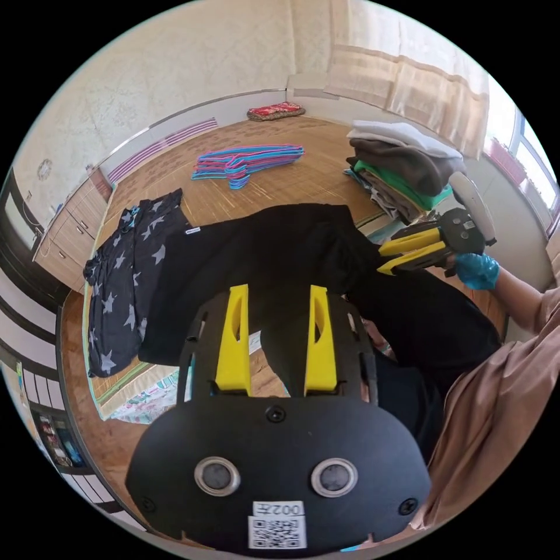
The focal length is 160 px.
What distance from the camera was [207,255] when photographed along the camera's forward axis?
1.281 ft

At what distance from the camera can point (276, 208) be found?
1.335 feet

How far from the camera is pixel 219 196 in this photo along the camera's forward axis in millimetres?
549

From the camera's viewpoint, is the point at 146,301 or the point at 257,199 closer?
the point at 146,301

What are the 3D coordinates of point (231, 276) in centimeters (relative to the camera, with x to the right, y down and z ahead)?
(-11.6, -1.8, 35.5)

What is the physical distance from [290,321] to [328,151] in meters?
0.961

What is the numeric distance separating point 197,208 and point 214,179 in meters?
0.223

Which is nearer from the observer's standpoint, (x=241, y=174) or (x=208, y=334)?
(x=208, y=334)

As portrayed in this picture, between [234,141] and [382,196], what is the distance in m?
1.167

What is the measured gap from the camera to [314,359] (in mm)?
71

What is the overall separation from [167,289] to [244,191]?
429 mm

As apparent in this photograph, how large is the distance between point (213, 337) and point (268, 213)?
0.390 m

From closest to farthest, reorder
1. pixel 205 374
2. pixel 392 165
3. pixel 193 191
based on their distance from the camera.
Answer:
pixel 205 374
pixel 392 165
pixel 193 191

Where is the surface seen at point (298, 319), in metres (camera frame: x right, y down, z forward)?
(0.026, 0.061, 0.289)

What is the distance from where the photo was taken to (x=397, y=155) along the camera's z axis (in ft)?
0.917

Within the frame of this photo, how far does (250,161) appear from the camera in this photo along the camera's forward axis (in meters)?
0.550

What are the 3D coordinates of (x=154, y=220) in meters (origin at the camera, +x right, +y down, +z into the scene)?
(-0.522, -0.261, 0.515)

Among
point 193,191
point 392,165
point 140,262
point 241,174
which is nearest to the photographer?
point 392,165

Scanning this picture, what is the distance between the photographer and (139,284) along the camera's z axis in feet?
1.261

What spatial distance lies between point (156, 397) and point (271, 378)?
0.609 metres

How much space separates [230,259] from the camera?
372 millimetres

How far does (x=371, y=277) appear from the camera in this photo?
1.014ft

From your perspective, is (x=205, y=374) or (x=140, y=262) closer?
(x=205, y=374)
